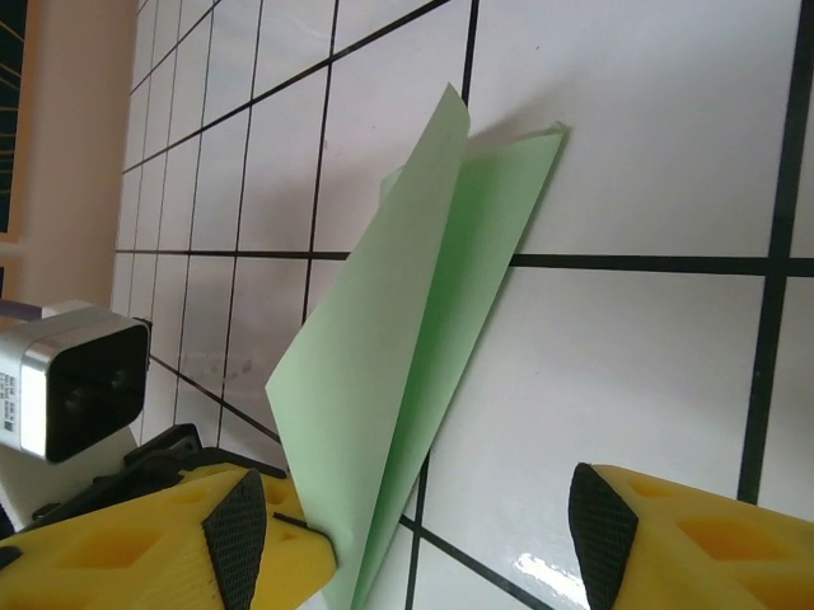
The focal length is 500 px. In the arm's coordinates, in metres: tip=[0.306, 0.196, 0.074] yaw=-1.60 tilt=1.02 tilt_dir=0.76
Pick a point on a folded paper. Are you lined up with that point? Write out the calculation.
Folded paper: at (407, 369)
Going straight down, the gripper lands at: (597, 463)
Offset right in the image ≈ -0.048 m
Offset up in the image ≈ 0.028 m
Image right, in the arm's axes = (cos(yaw), sin(yaw)) = (cos(-1.60), sin(-1.60)) = (-0.029, -1.000)
Image up, in the arm's axes = (-sin(yaw), cos(yaw)) = (1.000, -0.029)
Move = offset right × image right + offset up × image up = -0.048 × (-0.029, -1.000) + 0.028 × (1.000, -0.029) = (0.029, 0.047) m
New position = tip + move = (0.306, 0.196) + (0.029, 0.047) = (0.335, 0.243) m
Distance to move = √(0.029² + 0.047²) = 0.055 m
Lined up (within 0.02 m)? 0.055 ≥ 0.02, so no
